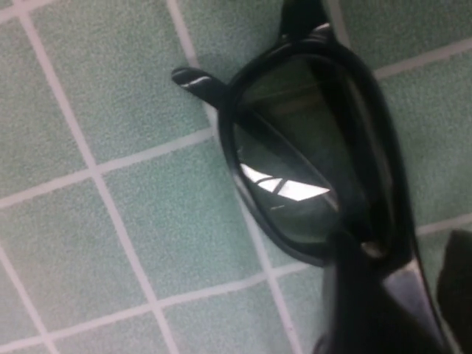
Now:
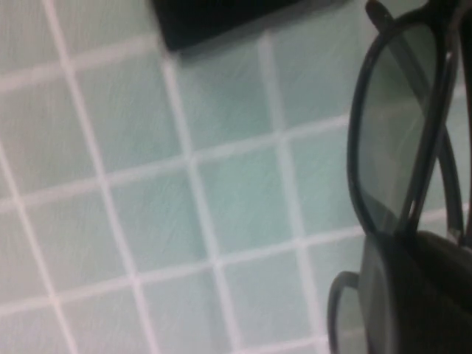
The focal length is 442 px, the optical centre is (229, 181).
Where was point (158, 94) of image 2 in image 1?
[158, 38]
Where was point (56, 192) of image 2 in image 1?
[26, 200]
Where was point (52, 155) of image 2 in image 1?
[13, 147]
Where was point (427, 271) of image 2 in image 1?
on the gripper
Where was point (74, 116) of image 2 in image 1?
[38, 85]
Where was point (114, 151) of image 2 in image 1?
[102, 132]
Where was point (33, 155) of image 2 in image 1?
out of view
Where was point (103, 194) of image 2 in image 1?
[93, 197]
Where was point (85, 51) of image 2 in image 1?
out of view
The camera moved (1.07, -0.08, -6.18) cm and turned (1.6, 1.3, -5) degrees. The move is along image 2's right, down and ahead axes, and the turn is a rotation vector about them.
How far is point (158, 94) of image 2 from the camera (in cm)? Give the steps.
Same point in image 1: (158, 38)
Lens distortion: small
With the camera's turn undone = (158, 38) rotated by (-1.6, -1.3, 5) degrees = (161, 45)
Parallax in y = 45 - 94 = -49 px
Pixels from centre = 45 - 181 = -136 px
Depth = (focal length * move down - pixels from centre * move ahead) / parallax = (442 * (-0.08) - (-136) * (-6.18)) / (-49) = (-35.36 - 840.48) / (-49) = -875.84 / (-49) = 17.9 cm
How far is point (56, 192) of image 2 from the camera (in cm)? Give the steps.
Same point in image 1: (26, 200)
Lens distortion: small
With the camera's turn undone = (26, 200) rotated by (-1.6, -1.3, 5) degrees = (12, 194)
Parallax in x = 12 - 56 = -44 px
Pixels from centre = 12 - 229 = -217 px
Depth = (focal length * move right - pixels from centre * move ahead) / parallax = (442 * 1.07 - (-217) * (-6.18)) / (-44) = (472.94 - 1341.06) / (-44) = -868.12 / (-44) = 19.7 cm
